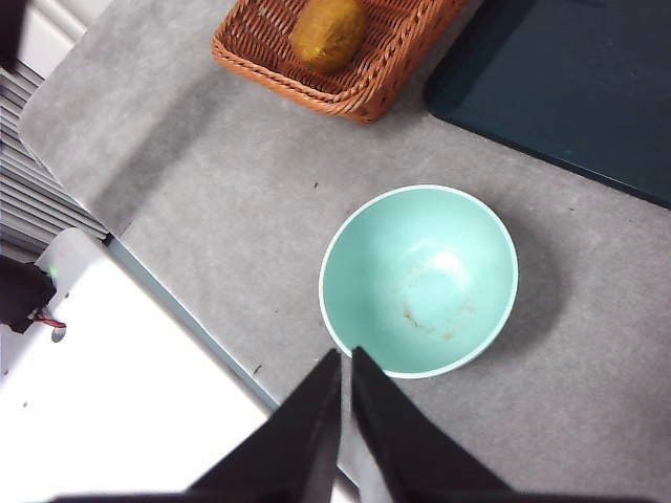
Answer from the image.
* **farther target (point (229,117), point (627,152)):** point (229,117)
* **farther target (point (145,477), point (244,220)):** point (244,220)
* **farther target (point (351,19), point (634,256)):** point (351,19)
* **distance camera to point (476,95):** 368 millimeters
